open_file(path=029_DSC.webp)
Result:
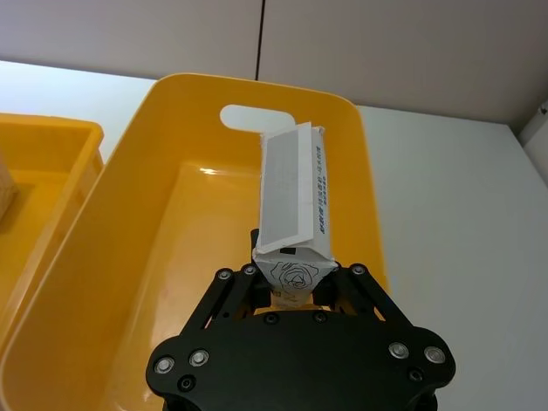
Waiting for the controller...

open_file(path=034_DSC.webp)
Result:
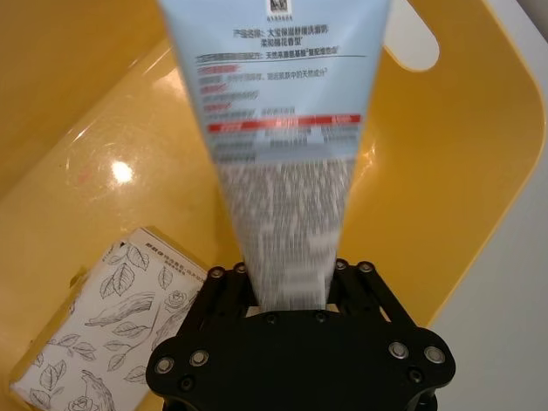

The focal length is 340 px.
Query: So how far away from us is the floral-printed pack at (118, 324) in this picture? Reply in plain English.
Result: The floral-printed pack at (118, 324) sits about 6.8 inches away.
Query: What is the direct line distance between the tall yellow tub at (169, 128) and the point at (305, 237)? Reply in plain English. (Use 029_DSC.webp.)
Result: That's roughly 11.3 inches.
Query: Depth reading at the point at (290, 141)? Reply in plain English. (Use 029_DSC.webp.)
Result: Roughly 5.0 inches from the viewpoint.
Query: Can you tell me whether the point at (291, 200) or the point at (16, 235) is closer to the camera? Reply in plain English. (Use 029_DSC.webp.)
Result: The point at (291, 200) is the nearer one.
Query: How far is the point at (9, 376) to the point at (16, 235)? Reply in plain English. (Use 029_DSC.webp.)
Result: Close to 8.1 inches.
